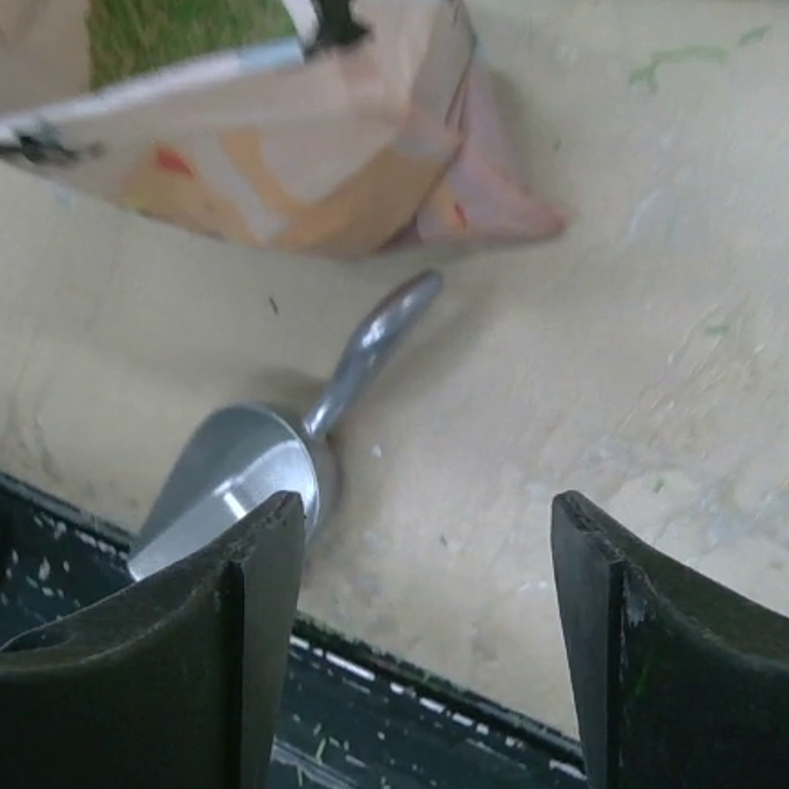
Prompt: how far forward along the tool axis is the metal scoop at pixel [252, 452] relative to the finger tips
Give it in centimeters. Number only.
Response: 13.7

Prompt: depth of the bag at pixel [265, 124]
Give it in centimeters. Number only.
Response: 18.6

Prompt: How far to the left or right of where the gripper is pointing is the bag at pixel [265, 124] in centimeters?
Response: left by 4.3

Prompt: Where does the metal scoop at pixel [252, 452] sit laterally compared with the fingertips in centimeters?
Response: left by 9.0

